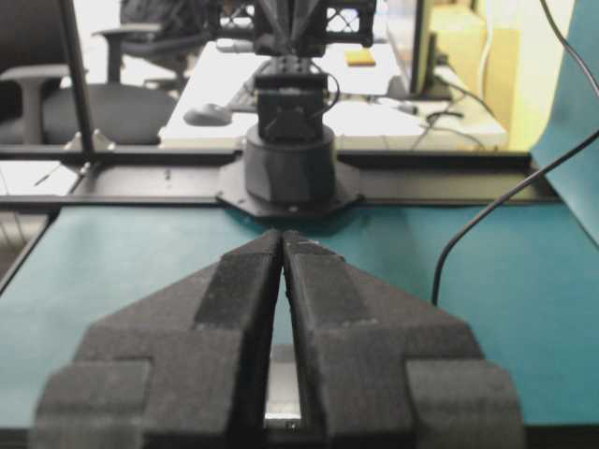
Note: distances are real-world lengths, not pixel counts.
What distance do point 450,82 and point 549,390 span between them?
962mm

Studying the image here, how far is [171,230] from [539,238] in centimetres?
41.0

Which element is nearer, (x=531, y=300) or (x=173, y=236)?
(x=531, y=300)

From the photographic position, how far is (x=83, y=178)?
79.4 cm

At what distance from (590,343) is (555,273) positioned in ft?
0.37

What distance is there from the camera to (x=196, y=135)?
102.5 cm

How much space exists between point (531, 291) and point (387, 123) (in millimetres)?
575

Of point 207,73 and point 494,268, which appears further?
point 207,73

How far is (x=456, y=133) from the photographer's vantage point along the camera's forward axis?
1.07m

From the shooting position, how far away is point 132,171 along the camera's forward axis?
0.82 m

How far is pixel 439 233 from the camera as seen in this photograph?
0.67m

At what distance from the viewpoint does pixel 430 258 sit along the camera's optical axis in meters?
0.62

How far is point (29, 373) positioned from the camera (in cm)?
47.6

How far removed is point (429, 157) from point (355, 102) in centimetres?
39.6

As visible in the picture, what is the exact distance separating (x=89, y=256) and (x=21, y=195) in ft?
0.60

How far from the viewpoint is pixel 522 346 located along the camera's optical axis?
514 millimetres

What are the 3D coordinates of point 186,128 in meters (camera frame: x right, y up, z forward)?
(-0.187, 0.178, 1.050)

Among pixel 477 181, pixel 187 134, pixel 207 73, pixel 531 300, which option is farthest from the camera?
pixel 207 73

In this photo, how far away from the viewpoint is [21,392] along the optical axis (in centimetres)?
45.9

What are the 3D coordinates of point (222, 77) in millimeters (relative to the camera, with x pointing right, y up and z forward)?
(-159, 339, 1336)

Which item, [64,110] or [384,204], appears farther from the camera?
[64,110]

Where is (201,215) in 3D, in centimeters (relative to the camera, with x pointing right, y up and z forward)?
(-10.8, 1.9, 70.7)

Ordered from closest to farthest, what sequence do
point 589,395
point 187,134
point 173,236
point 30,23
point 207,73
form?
point 589,395, point 173,236, point 187,134, point 207,73, point 30,23
